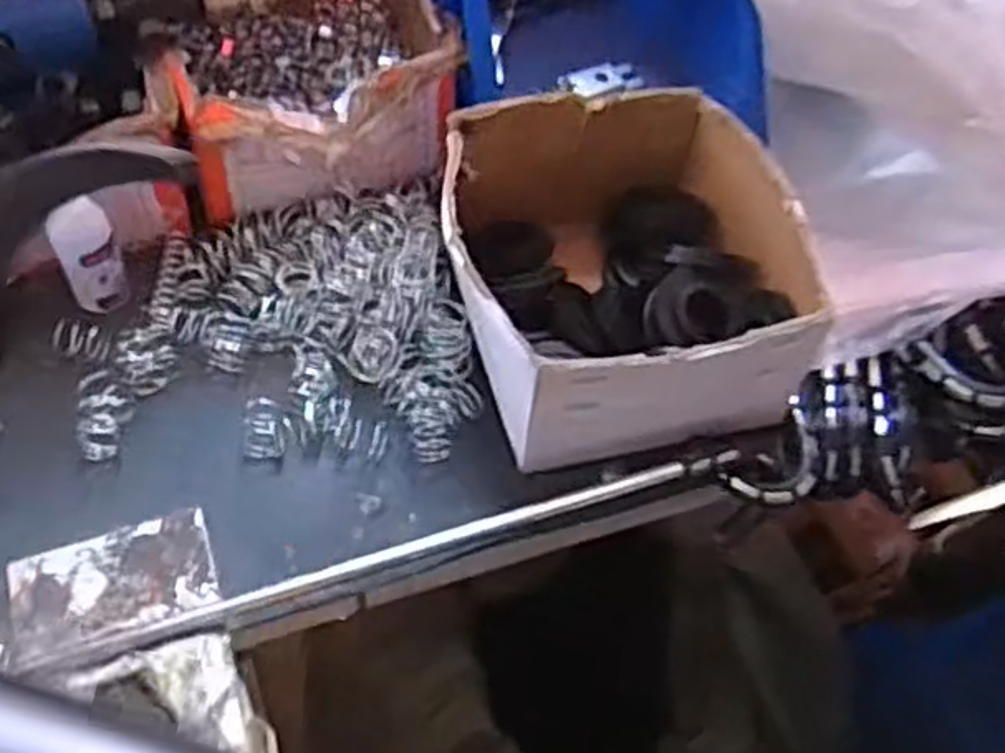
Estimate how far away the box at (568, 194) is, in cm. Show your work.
Edges: (455, 280), (823, 280)
Real span ≈ 16.2 cm
Span in the image = 823 − 455 = 368 px
Focal length ≈ 1000 px
Depth = focal length × real span ÷ span in the image = 1000 × 16.2 ÷ 368 = 44.0 cm
